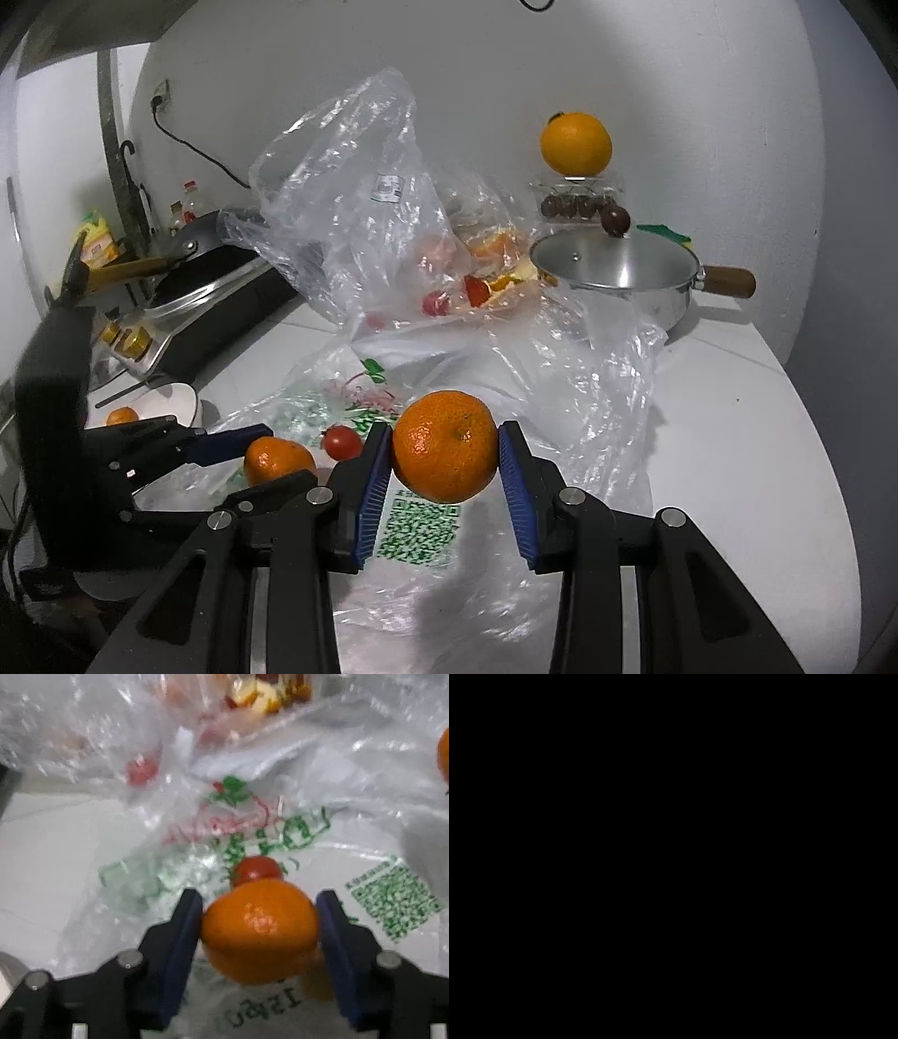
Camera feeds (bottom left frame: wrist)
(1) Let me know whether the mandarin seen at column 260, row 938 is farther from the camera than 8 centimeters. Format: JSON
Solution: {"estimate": true}
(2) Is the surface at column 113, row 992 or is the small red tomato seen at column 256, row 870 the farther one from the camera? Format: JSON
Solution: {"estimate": "small red tomato seen at column 256, row 870"}
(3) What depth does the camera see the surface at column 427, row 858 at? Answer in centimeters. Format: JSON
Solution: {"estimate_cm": 17.7}
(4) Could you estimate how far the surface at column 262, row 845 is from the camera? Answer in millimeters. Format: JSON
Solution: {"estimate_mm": 210}
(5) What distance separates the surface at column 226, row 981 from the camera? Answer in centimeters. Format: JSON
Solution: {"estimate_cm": 15.4}
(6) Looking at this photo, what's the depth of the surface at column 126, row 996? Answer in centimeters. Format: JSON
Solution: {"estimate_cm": 7.1}
